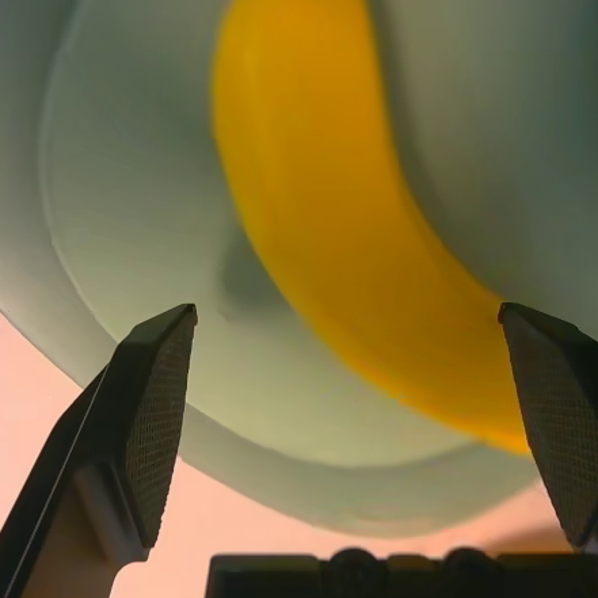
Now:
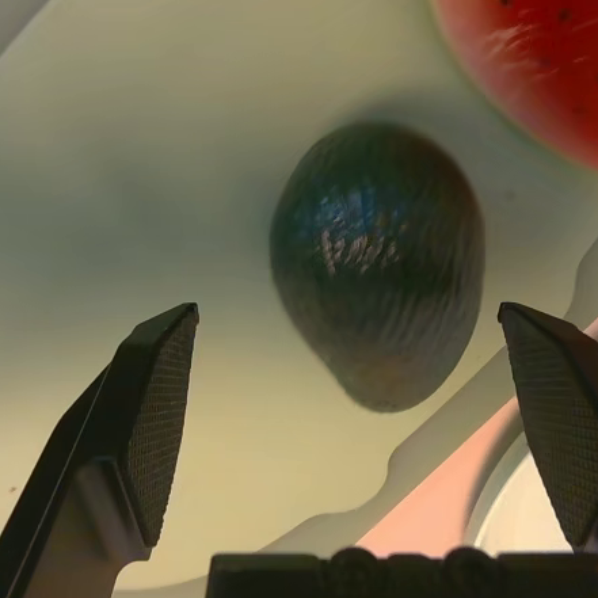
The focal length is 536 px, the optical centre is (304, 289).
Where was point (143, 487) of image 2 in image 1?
on the gripper
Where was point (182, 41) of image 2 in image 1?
out of view
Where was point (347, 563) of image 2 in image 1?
on the gripper
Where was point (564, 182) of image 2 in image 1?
out of view
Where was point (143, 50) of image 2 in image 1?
out of view
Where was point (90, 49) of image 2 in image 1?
out of view
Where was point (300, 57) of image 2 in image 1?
out of view
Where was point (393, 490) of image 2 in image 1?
out of view
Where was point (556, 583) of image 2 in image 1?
on the gripper
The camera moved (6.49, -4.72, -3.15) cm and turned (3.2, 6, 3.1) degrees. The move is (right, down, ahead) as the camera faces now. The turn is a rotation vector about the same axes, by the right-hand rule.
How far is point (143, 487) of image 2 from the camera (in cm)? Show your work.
In image 1: it moves with the camera, so can't triangulate
Depth by eye ~ 8.8 cm
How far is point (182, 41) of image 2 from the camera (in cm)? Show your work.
In image 1: out of view, so can't triangulate
Depth by eye ~ 15.2 cm
